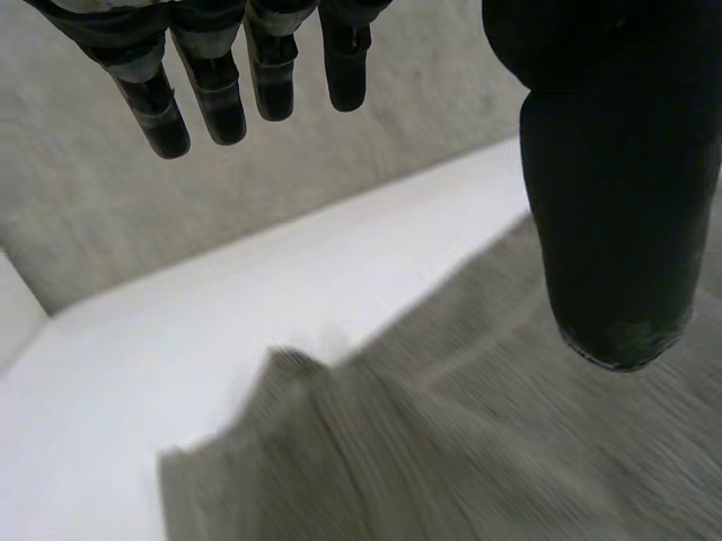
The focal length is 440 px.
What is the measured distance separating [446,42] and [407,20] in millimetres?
72

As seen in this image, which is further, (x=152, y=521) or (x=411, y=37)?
(x=411, y=37)

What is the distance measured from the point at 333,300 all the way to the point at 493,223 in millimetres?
187

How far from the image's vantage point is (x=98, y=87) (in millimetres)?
597

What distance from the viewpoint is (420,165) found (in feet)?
2.497

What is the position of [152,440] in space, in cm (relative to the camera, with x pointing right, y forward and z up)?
(-15.5, 32.5, -12.3)

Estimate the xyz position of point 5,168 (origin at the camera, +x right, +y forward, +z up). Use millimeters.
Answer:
(-487, 599, 145)

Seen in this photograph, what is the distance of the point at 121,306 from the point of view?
1.984ft

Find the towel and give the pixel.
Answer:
(474, 441)

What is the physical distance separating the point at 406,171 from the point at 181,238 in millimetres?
385

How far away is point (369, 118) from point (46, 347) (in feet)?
1.831

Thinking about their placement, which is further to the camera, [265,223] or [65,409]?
[265,223]

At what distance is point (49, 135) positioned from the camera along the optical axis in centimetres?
60.1

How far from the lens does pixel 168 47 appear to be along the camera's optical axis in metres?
0.604

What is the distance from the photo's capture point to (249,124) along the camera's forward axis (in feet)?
2.180

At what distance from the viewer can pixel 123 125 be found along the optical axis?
0.621 metres

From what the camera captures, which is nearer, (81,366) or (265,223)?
(81,366)

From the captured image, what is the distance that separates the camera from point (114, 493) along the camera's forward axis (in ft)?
0.966
